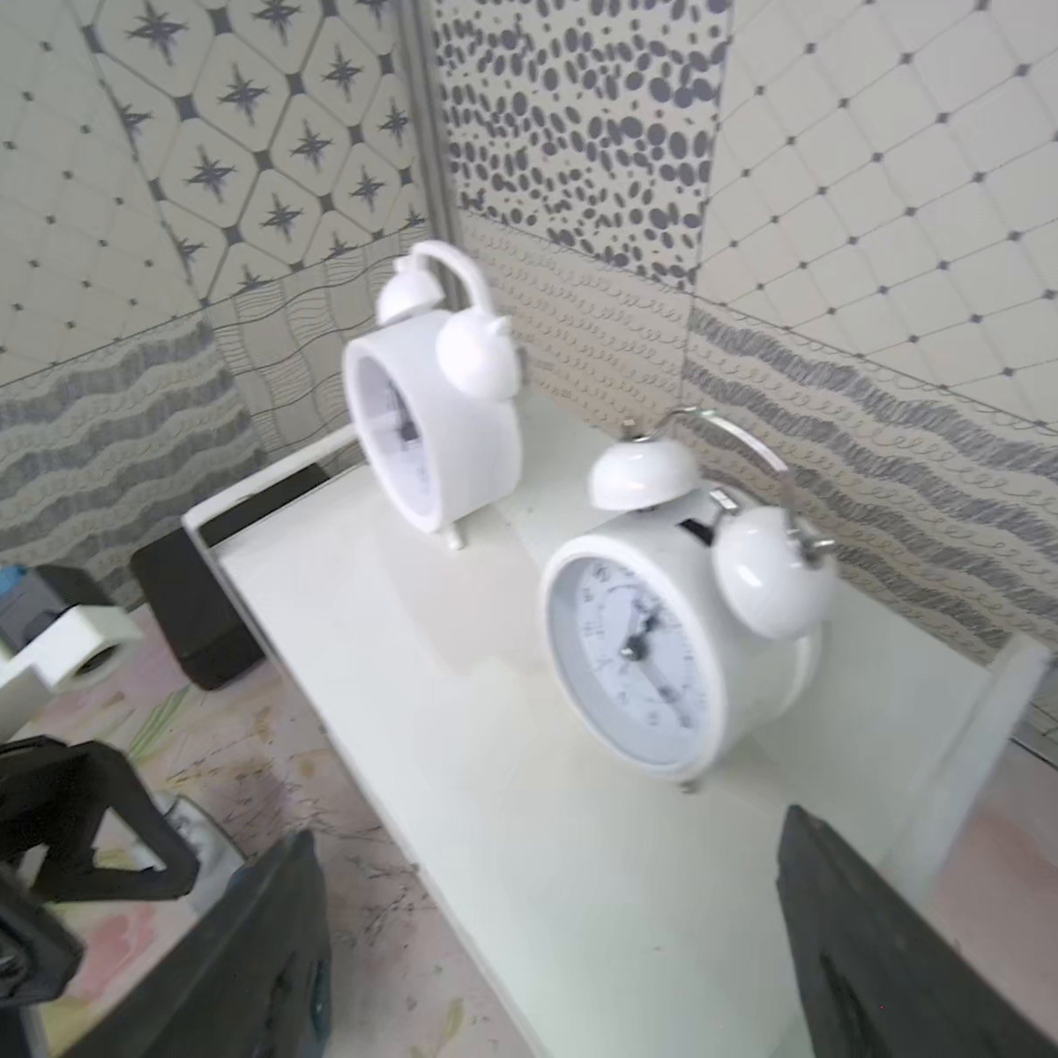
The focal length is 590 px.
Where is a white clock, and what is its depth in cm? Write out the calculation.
Pixel: (651, 567)
Opposite edges: (603, 524), (801, 694)
Size in pixels = √((801 − 603)² + (694 − 524)²) = 261 px
Actual size ≈ 7.5 cm
Depth = focal length × actual size ÷ size in pixels = 590 × 7.5 ÷ 261 = 17.0 cm
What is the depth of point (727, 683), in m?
0.152
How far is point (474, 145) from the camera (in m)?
0.715
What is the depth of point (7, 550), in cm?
61.9
